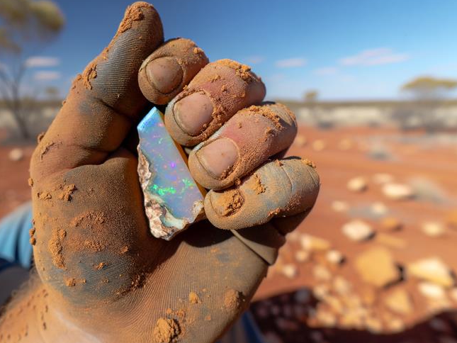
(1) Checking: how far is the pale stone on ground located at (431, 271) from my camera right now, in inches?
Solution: About 27.1 in
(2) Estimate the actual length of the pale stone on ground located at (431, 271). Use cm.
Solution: About 9.6 cm
